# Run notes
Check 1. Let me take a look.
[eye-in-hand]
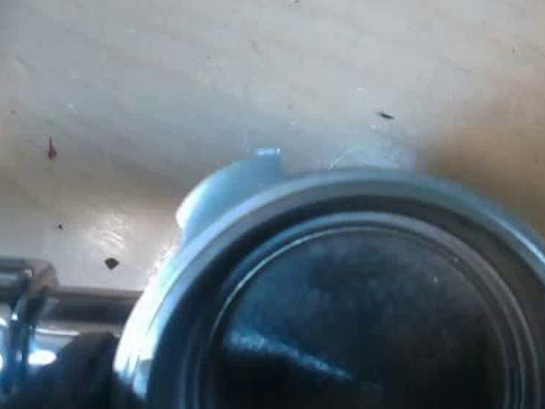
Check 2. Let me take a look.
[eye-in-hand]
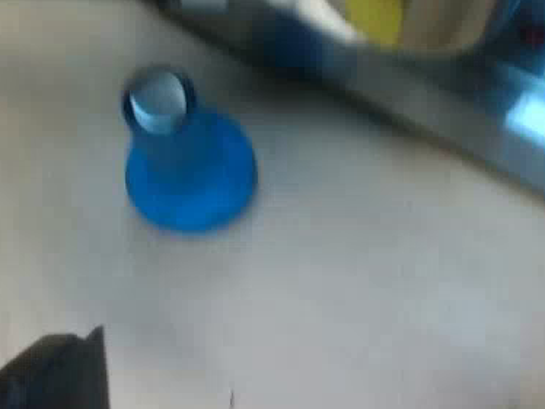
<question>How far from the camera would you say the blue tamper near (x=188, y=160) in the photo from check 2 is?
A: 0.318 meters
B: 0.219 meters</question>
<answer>A: 0.318 meters</answer>
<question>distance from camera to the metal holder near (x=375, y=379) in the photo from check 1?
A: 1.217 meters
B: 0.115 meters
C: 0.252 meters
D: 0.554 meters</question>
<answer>B: 0.115 meters</answer>
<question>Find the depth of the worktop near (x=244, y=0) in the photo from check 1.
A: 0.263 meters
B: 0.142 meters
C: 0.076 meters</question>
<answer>A: 0.263 meters</answer>
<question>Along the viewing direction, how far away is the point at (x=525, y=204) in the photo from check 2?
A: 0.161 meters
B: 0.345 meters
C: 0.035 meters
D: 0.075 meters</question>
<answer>B: 0.345 meters</answer>
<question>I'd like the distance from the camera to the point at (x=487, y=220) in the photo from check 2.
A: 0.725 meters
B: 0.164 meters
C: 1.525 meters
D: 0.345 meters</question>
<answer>D: 0.345 meters</answer>
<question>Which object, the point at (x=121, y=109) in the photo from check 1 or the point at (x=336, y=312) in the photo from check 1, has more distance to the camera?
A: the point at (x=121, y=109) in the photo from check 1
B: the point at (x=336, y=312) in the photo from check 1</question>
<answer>A: the point at (x=121, y=109) in the photo from check 1</answer>
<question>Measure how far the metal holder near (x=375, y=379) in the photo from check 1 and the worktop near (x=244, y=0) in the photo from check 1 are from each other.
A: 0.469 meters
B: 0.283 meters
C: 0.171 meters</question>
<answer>C: 0.171 meters</answer>
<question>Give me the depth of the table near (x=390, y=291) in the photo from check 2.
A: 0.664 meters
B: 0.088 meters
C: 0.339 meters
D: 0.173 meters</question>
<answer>C: 0.339 meters</answer>
